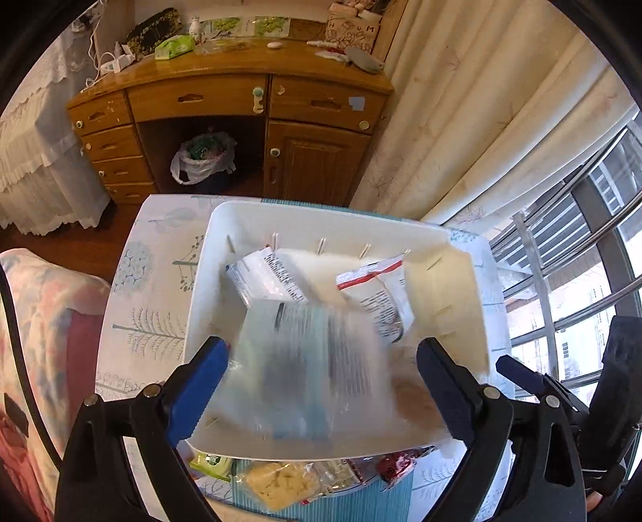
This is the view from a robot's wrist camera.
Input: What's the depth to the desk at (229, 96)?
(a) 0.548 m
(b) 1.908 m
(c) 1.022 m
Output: a
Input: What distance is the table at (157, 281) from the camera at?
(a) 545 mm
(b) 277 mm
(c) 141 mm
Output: b
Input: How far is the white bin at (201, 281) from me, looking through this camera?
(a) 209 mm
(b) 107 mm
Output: a
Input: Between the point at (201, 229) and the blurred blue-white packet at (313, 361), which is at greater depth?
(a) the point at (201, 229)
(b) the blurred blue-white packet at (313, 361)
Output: a
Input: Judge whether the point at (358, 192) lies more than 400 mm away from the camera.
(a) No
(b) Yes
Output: b
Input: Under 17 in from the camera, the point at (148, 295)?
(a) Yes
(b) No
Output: a
